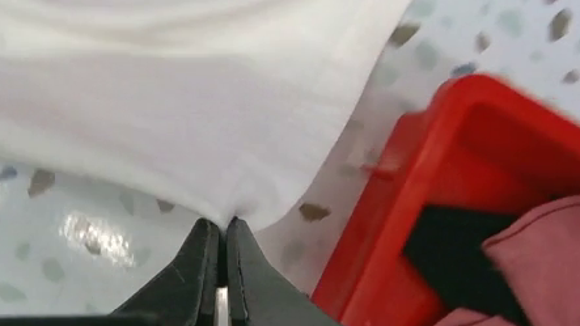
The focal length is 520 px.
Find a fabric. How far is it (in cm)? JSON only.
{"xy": [443, 248], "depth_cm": 30.7}
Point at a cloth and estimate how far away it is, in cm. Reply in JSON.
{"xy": [172, 41], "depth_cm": 28.3}
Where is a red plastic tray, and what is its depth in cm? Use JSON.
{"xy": [486, 148], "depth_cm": 29.7}
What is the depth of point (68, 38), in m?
0.275
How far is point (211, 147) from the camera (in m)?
0.285
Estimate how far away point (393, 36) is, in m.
0.309
